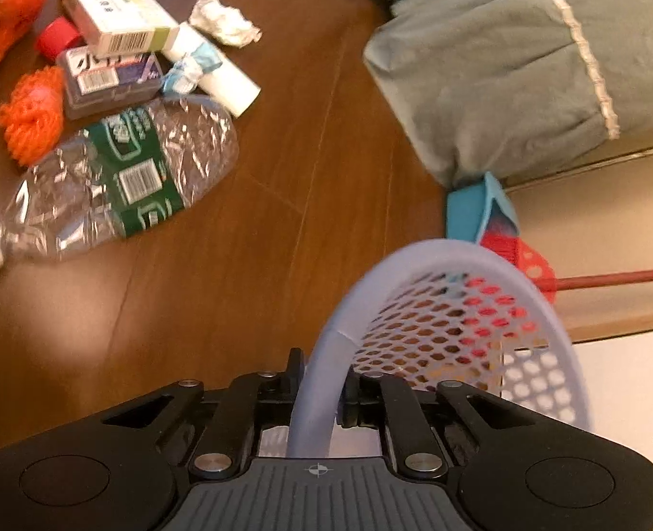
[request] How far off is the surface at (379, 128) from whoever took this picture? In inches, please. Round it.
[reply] 21 inches.
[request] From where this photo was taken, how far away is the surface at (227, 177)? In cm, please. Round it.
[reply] 30 centimetres.
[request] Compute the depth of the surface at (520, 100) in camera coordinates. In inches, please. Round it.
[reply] 19 inches.
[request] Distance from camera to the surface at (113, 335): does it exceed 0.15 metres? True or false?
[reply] True.
